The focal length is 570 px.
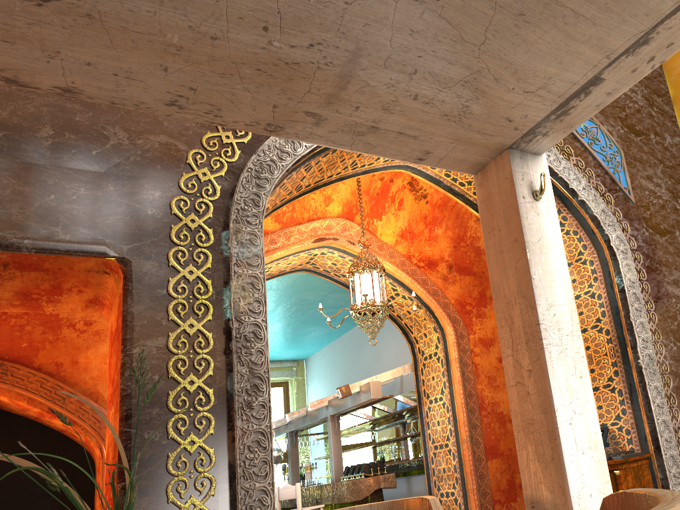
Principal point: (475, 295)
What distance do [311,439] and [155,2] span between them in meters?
14.1

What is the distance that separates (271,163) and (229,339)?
50.2 inches

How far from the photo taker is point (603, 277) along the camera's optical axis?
603cm

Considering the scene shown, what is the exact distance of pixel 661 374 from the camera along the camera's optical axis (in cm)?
587

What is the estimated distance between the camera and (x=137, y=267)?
3.35m

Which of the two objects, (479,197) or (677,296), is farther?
(677,296)

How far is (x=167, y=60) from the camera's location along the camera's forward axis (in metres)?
1.57

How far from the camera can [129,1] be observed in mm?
1383

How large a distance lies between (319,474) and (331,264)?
751 cm

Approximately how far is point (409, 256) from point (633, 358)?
3984mm

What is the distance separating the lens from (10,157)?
10.3 ft

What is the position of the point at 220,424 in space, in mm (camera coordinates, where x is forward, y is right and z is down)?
(3346, -1499, 760)

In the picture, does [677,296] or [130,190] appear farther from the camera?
[677,296]

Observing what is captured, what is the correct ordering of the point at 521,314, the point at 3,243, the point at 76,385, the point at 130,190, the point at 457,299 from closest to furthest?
the point at 521,314
the point at 3,243
the point at 130,190
the point at 76,385
the point at 457,299

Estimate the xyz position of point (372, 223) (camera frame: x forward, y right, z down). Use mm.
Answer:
(8049, -1491, -1026)

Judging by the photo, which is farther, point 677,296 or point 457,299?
point 457,299

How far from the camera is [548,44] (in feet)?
5.81

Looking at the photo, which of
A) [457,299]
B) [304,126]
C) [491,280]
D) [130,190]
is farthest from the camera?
[457,299]

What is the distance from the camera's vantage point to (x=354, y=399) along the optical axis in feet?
28.9

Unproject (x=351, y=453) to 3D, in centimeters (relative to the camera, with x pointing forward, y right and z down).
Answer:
(1226, -264, 343)

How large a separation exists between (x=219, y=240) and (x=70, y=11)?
2425mm

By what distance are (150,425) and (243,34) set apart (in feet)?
7.99

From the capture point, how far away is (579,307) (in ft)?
20.7
